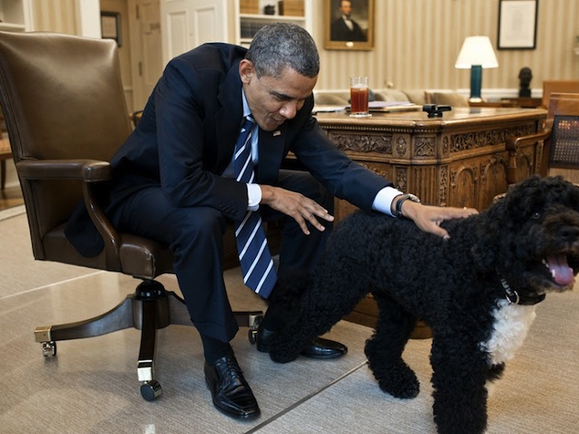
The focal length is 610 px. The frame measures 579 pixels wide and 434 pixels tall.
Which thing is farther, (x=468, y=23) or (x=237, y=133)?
(x=468, y=23)

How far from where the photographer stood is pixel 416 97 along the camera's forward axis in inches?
290

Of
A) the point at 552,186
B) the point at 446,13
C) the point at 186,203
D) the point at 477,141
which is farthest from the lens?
the point at 446,13

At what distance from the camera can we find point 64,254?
2017 mm

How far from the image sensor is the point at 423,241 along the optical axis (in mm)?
1598

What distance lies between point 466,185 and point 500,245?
1271 millimetres

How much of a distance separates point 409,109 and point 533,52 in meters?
5.80

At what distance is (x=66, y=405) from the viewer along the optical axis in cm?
191

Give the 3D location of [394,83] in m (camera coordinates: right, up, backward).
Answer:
(1.39, 1.77, -8.07)

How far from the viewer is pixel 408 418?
1797mm

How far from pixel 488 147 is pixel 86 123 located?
5.50 feet

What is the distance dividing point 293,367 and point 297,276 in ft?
1.26

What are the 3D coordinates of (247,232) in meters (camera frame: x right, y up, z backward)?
(-0.14, -0.05, -2.05)

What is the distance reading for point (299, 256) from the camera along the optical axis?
6.86ft

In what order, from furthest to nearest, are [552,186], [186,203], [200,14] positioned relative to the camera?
[200,14], [186,203], [552,186]

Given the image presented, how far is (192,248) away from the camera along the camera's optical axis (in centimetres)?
176

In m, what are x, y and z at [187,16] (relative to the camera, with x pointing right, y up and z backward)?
(-1.02, 2.01, -6.14)

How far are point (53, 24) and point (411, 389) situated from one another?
15.6 ft

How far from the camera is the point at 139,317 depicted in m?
2.15

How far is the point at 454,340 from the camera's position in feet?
4.96

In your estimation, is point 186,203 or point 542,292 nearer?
point 542,292

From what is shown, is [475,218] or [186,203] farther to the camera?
[186,203]

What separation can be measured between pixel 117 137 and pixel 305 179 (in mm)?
750
